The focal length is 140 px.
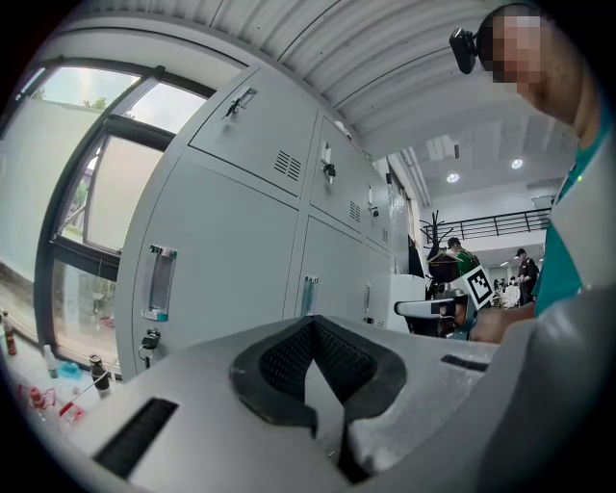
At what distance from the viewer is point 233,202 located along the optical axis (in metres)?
0.24

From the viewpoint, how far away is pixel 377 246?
2.019 ft

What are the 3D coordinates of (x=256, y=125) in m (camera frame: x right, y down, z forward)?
(-0.124, -0.284, 0.274)

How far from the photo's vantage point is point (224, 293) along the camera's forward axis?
21.6 cm

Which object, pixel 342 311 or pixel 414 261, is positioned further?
pixel 414 261

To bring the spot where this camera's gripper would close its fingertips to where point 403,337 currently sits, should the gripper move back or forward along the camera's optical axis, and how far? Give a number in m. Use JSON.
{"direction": "back", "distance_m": 0.048}

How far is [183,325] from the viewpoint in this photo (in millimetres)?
164

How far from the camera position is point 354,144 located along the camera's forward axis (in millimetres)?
597

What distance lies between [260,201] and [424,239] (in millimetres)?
6757

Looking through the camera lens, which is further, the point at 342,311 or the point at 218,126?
the point at 342,311

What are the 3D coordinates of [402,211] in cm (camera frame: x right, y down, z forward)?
(76.3, -28.3, 105.6)

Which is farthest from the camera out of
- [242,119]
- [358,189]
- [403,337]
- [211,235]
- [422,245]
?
[422,245]

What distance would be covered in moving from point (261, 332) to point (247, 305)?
0.630ft

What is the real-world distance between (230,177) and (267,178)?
0.08 meters

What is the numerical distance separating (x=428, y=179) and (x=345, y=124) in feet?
16.64

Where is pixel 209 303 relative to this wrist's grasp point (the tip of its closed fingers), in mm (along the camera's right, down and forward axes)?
(-168, 39, 87)

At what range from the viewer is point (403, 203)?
112.4 centimetres

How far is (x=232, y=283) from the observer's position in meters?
0.23

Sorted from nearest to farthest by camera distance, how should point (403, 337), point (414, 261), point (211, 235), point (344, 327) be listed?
point (403, 337), point (344, 327), point (211, 235), point (414, 261)

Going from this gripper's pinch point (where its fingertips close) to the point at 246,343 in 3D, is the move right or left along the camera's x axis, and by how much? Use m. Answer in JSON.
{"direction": "left", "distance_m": 0.040}

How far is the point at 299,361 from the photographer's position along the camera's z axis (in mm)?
78

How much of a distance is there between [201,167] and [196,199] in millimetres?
62

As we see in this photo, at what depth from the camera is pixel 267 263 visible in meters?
0.27

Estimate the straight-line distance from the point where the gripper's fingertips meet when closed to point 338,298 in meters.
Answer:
0.32

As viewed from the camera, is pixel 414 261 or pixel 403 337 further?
pixel 414 261

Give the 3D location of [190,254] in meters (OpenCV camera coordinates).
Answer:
(-0.183, 0.013, 0.186)

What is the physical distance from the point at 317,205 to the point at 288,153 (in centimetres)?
15.5
